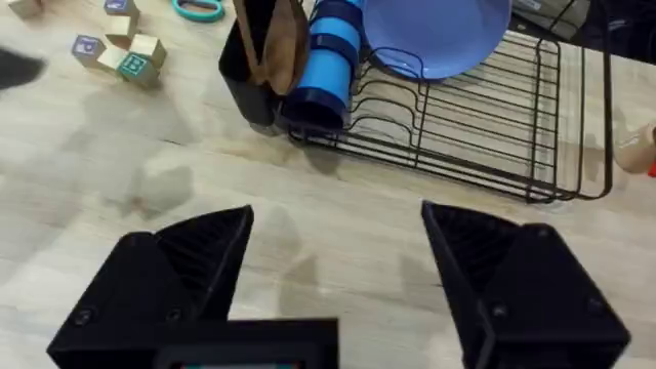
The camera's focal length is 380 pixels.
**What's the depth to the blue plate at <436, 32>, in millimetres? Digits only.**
493

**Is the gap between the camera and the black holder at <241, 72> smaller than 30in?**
yes

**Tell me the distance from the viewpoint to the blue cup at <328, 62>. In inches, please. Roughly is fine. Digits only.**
17

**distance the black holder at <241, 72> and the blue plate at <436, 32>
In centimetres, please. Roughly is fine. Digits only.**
26

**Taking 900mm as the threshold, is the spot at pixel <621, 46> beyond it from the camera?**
yes

